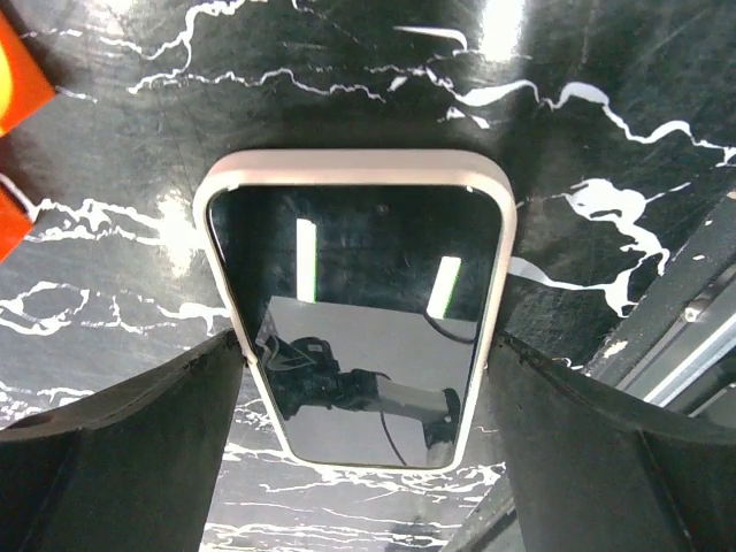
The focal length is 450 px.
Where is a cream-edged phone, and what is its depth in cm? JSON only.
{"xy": [357, 305], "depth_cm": 12.8}
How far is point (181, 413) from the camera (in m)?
0.101
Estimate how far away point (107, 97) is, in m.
0.099
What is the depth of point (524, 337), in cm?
15.1
